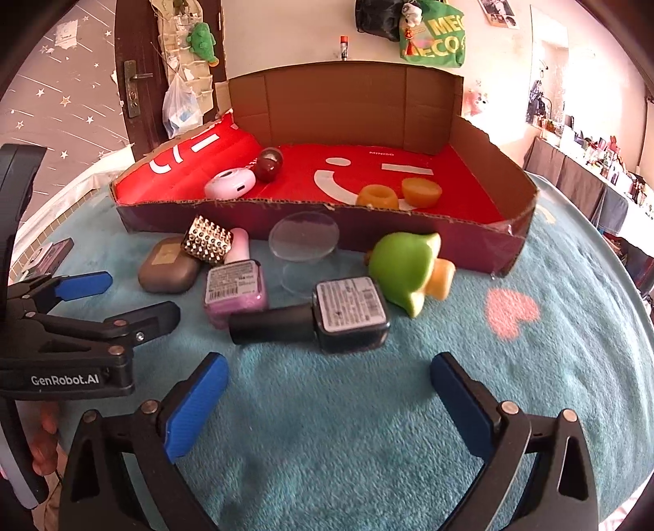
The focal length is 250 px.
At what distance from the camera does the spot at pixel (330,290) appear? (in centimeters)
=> 12.2 centimeters.
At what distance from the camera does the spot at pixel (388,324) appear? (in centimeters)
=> 10.9 centimeters.
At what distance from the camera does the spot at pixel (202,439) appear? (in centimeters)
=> 8.6 centimeters.
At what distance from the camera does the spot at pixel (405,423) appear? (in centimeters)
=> 9.2 centimeters.
